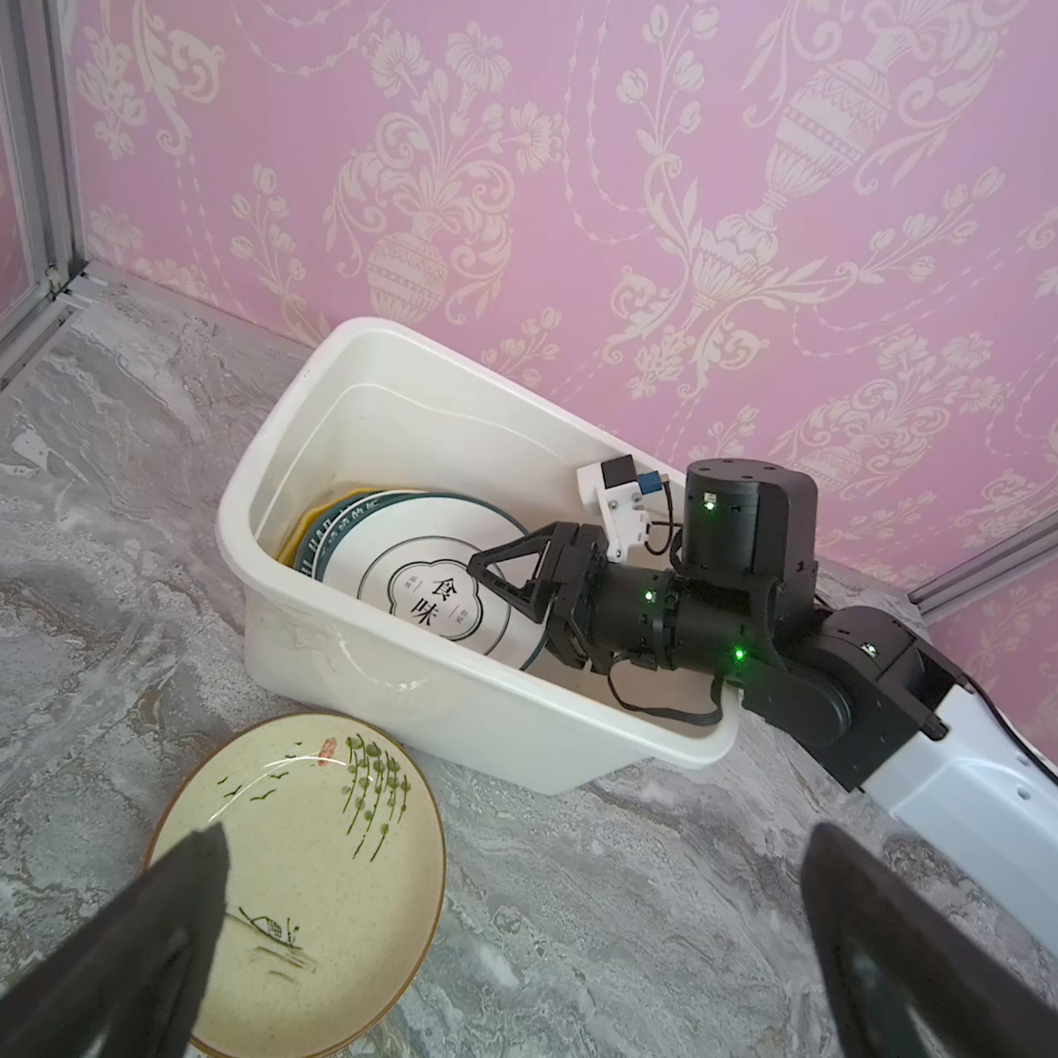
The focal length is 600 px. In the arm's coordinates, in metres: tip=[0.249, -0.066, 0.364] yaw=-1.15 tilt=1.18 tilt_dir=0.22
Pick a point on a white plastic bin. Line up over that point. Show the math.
White plastic bin: pixel (407, 679)
Spot straight below the gripper: (244, 986)
Error right in the picture ≈ 0.045 m
Error up in the picture ≈ 0.135 m
Picture right, in the arm's axes = (cos(yaw), sin(yaw)) = (cos(-1.15), sin(-1.15)) = (0.408, -0.913)
Picture up, in the arm's axes = (-sin(yaw), cos(yaw)) = (0.913, 0.408)
Move = error right × picture right + error up × picture up = 0.045 × (0.408, -0.913) + 0.135 × (0.913, 0.408) = (0.142, 0.014) m
Goal = tip + move = (0.249, -0.066) + (0.142, 0.014) = (0.391, -0.052) m
Length of the move = √(0.142² + 0.014²) = 0.143 m
Lined up already (within 0.02 m)? 0.143 ≥ 0.02, so no
